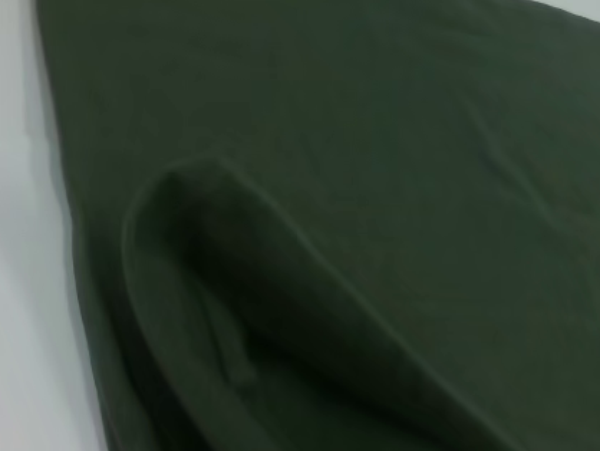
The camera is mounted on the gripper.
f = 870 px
[request] At what distance from the camera does the point at (91, 207) appear?
[reply] ~11.0 inches
[request] Could you tell me how far apart the shirt at (408, 154) and the point at (371, 262) really are?
[reply] ~3.2 inches
[request] Between the shirt at (408, 154) and the point at (371, 262), which is at greater depth?
[reply] The shirt at (408, 154)
